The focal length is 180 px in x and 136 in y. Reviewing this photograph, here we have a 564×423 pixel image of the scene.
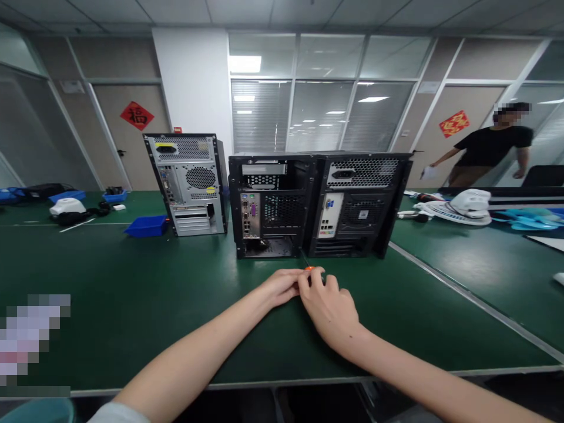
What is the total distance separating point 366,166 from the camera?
414 millimetres

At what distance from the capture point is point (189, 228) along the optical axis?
0.593m

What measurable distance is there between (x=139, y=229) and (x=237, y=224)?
15.70 inches

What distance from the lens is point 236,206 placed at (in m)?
0.405

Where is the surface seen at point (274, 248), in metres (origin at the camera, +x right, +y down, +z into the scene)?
(-0.026, 0.153, 0.569)

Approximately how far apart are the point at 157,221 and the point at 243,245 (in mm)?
358

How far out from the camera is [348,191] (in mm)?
442

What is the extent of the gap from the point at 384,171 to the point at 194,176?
0.470 metres

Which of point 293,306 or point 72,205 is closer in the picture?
point 293,306

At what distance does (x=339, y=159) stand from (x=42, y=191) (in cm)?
163.2

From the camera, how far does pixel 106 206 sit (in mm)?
796

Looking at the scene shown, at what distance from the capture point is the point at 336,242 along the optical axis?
0.520m

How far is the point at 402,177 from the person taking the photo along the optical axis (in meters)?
0.437

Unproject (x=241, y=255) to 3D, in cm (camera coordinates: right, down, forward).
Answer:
(-11.5, 16.2, 49.5)

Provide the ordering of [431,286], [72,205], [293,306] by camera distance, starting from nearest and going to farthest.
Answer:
[293,306]
[431,286]
[72,205]

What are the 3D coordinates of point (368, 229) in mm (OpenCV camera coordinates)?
(211, 60, 503)

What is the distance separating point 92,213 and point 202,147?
77.0cm

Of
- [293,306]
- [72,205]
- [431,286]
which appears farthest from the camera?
[72,205]

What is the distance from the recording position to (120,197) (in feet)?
3.189

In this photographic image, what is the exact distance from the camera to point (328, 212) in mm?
461

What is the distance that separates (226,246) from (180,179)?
0.319 metres

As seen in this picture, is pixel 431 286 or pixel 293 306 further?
pixel 431 286
